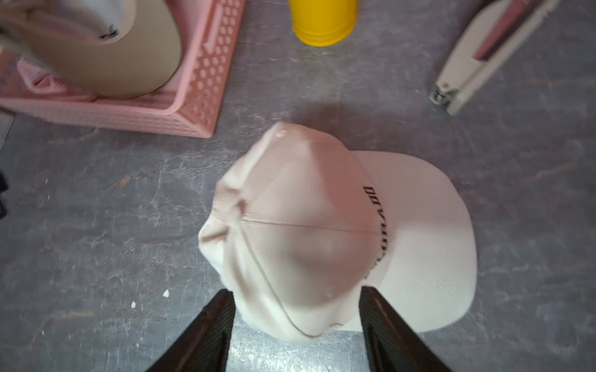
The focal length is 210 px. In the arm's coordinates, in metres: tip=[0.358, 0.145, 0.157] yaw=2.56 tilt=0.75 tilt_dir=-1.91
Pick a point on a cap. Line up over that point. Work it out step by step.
Cap: at (327, 220)
Spot straight below the gripper: (307, 285)
Error right in the picture ≈ 0.013 m
Error up in the picture ≈ 0.036 m
Picture right, in the arm's axes = (cos(yaw), sin(yaw)) = (cos(2.56), sin(2.56)) = (-0.836, 0.549)
Picture up, in the arm's axes = (-sin(yaw), cos(yaw)) = (-0.549, -0.836)
Move = error right × picture right + error up × picture up = 0.013 × (-0.836, 0.549) + 0.036 × (-0.549, -0.836) = (-0.031, -0.023) m
Goal = tip + move = (0.358, 0.145) + (-0.031, -0.023) = (0.327, 0.122) m
Length of the move = √((-0.031)² + (-0.023)²) = 0.039 m
Lined up before the move (within 0.02 m)? 0.039 ≥ 0.02, so no
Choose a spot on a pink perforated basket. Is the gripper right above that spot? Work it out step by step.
Pink perforated basket: at (178, 110)
Spot straight below the gripper: (307, 285)
Error right in the picture ≈ -0.141 m
Error up in the picture ≈ 0.149 m
Picture right, in the arm's axes = (cos(yaw), sin(yaw)) = (cos(2.56), sin(2.56)) = (-0.836, 0.549)
Picture up, in the arm's axes = (-sin(yaw), cos(yaw)) = (-0.549, -0.836)
Move = error right × picture right + error up × picture up = -0.141 × (-0.836, 0.549) + 0.149 × (-0.549, -0.836) = (0.036, -0.202) m
Goal = tip + move = (0.358, 0.145) + (0.036, -0.202) = (0.394, -0.057) m
Length of the move = √(0.036² + (-0.202)²) = 0.205 m
Lined up (within 0.02 m)? 0.205 ≥ 0.02, so no
